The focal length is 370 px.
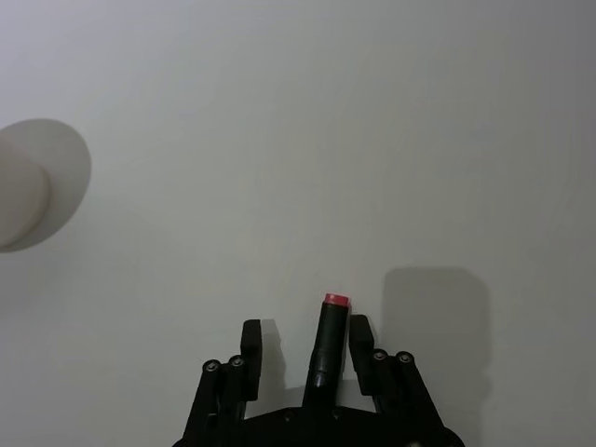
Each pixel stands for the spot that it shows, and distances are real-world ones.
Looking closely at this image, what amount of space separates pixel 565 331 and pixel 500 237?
0.189 ft

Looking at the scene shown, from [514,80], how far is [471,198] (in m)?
0.088

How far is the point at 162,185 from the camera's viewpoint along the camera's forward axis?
0.236 meters

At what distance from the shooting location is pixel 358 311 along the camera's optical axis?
0.666ft

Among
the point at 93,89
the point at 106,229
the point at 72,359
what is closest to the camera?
the point at 72,359

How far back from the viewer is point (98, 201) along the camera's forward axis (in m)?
0.236

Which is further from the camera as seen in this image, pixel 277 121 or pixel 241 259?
pixel 277 121

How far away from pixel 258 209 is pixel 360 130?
0.083 meters

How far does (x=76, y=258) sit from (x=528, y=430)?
0.881 ft

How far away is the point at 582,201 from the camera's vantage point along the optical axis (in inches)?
8.18

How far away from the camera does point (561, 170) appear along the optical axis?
0.214m

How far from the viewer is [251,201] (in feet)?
0.747

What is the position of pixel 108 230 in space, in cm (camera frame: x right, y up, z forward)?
(-11.8, -0.4, 23.1)

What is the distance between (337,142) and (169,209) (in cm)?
11.5

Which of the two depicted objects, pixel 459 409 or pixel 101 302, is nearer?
pixel 459 409

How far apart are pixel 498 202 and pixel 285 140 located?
0.440 ft

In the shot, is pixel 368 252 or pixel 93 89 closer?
pixel 368 252

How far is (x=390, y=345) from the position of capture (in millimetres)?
196

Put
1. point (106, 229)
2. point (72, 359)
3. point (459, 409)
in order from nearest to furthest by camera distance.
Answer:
point (459, 409)
point (72, 359)
point (106, 229)

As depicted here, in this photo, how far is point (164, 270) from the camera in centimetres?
22.1

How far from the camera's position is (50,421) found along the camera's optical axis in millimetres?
202

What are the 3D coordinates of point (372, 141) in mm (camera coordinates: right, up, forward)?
(49, 52, 231)

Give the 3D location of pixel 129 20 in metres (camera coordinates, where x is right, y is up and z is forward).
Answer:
(-0.129, 0.159, 0.282)
